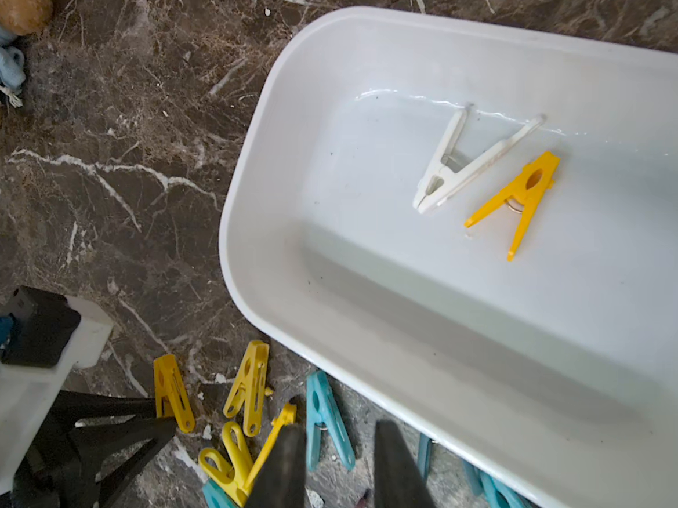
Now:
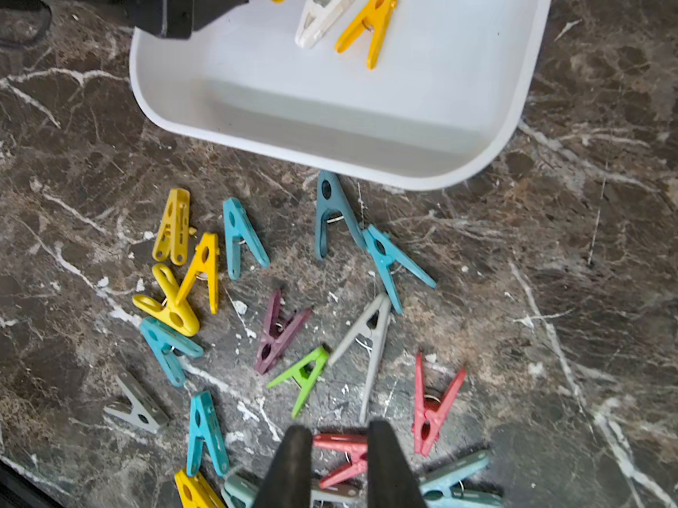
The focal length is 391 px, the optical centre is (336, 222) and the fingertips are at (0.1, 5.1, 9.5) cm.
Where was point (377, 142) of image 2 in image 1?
[505, 353]
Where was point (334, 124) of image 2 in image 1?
[452, 316]
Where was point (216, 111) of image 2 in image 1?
[305, 260]
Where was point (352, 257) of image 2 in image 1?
[460, 489]
